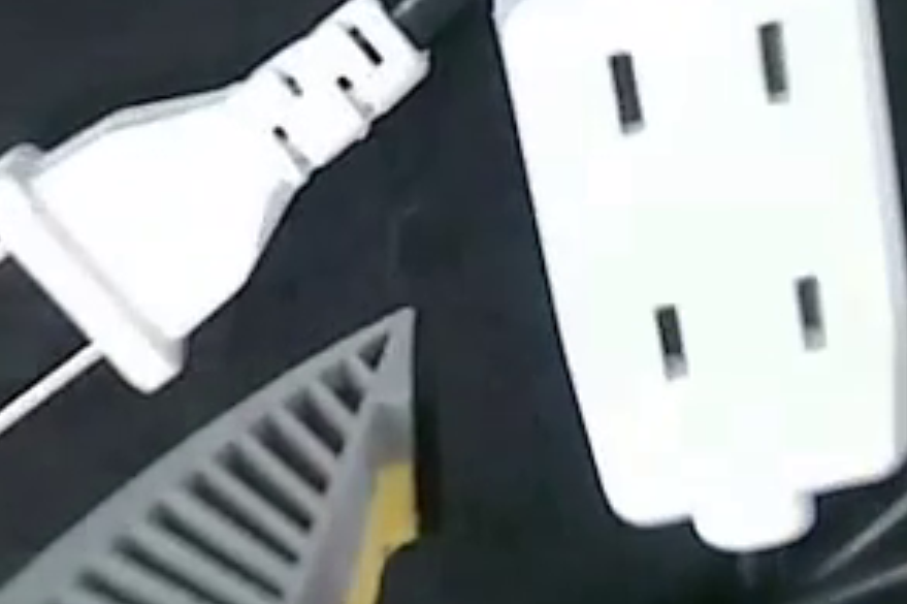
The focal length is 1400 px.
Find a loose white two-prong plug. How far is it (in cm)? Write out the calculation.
Position in the image: (140, 227)
Opposite edges: (79, 133), (248, 274)
Apparent size = √((248 - 79)² + (274 - 133)²) = 220 px
True size ≈ 2.0 cm
Distance = focal length · true size / apparent size = 1400 · 2.0 / 220 = 12.7 cm
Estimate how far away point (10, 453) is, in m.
0.14
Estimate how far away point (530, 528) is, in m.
0.14
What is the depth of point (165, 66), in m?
0.13
